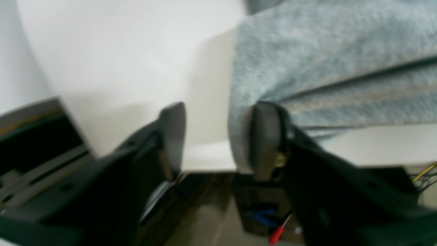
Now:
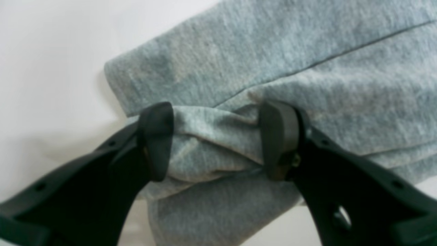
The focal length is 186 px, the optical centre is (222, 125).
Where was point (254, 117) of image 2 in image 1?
moved
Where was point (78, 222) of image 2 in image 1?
on the gripper
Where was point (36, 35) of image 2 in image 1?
out of view
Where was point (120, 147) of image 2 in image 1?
on the gripper
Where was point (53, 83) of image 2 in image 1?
out of view
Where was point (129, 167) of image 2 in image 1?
on the gripper
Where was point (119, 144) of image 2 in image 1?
on the gripper
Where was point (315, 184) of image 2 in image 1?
on the gripper
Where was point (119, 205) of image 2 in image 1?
on the gripper
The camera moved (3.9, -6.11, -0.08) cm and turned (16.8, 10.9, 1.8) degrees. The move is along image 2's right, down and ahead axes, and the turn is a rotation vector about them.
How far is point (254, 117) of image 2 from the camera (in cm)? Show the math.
In image 1: it moved, so can't triangulate
Depth ≈ 10.7 cm
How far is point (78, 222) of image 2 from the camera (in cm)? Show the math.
In image 1: it moves with the camera, so can't triangulate
Depth ≈ 5.8 cm
